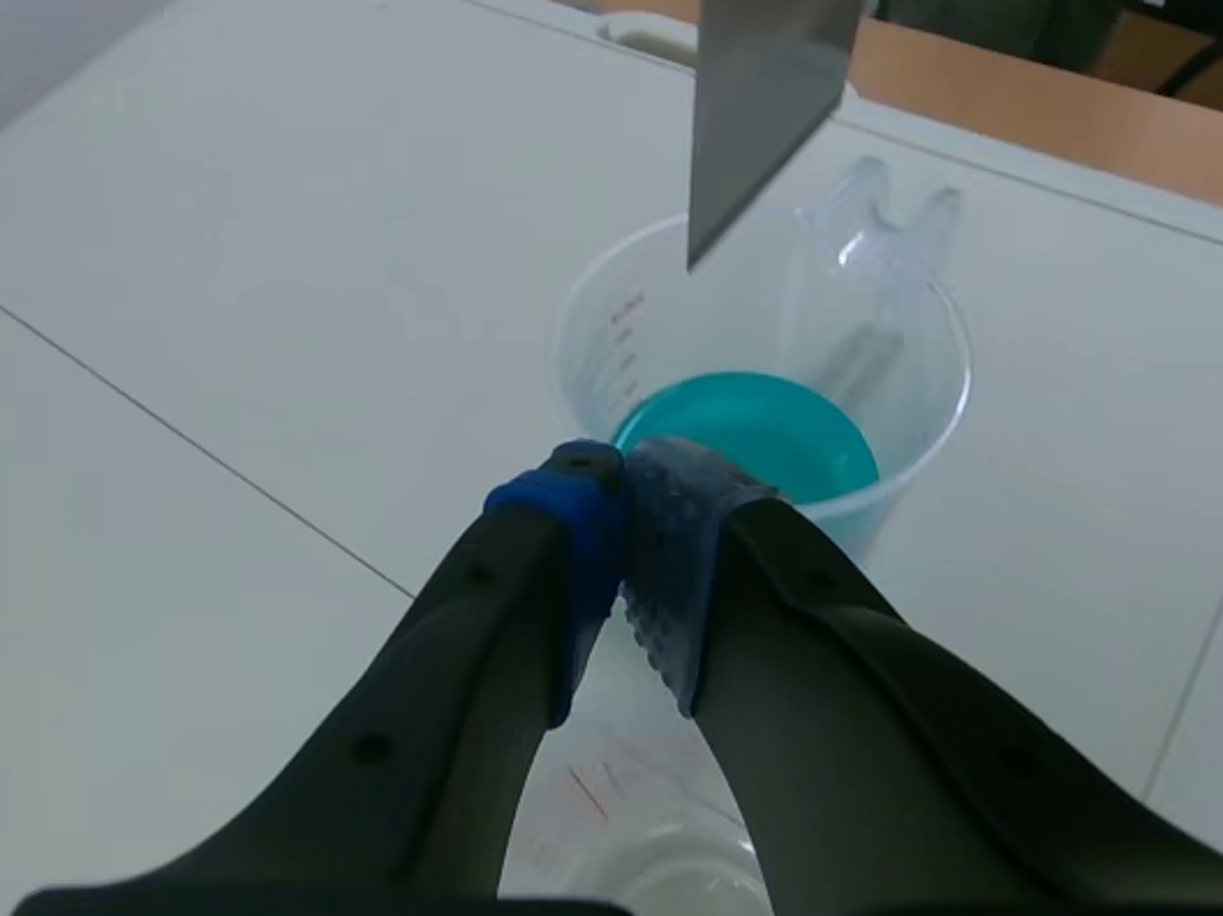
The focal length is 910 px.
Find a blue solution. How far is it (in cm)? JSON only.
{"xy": [782, 431], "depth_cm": 26.7}
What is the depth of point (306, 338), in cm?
36.0
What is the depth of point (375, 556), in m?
0.304
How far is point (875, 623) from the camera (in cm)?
8.2
